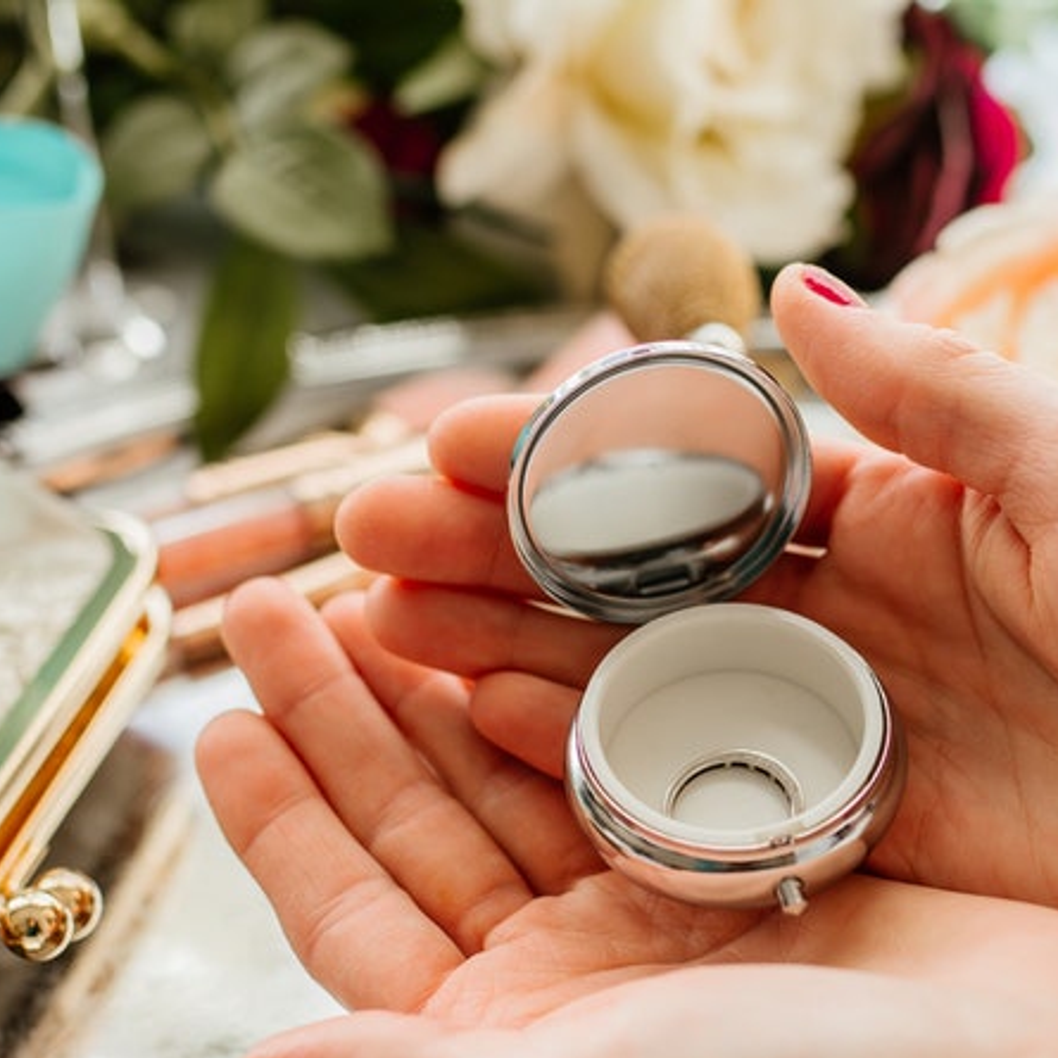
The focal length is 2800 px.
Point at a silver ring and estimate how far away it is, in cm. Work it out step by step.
Location: (740, 764)
Opposite edges: (678, 776), (797, 778)
Size in pixels = sqrt((797 - 678)^2 + (778 - 776)^2) = 119 px
True size: about 1.7 cm
Depth = focal length * true size / size in pixels = 2800 * 1.7 / 119 = 40.0 cm
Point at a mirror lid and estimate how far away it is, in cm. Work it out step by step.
Location: (657, 481)
Opposite edges: (519, 557), (795, 405)
Size in pixels = sqrt((795 - 519)^2 + (557 - 405)^2) = 315 px
True size: about 4.5 cm
Depth = focal length * true size / size in pixels = 2800 * 4.5 / 315 = 40.0 cm
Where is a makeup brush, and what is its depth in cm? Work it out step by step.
Location: (683, 281)
Opposite edges: (605, 260), (759, 305)
Size in pixels = sqrt((759 - 605)^2 + (305 - 260)^2) = 160 px
True size: about 2.6 cm
Depth = focal length * true size / size in pixels = 2800 * 2.6 / 160 = 45.5 cm
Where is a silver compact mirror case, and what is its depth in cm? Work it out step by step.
Location: (702, 666)
Opposite edges: (626, 353), (773, 904)
Size in pixels = sqrt((773 - 626)^2 + (904 - 353)^2) = 570 px
True size: about 8.1 cm
Depth = focal length * true size / size in pixels = 2800 * 8.1 / 570 = 39.8 cm
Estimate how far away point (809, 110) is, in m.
0.48
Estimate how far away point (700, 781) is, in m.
0.40
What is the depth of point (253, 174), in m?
0.49
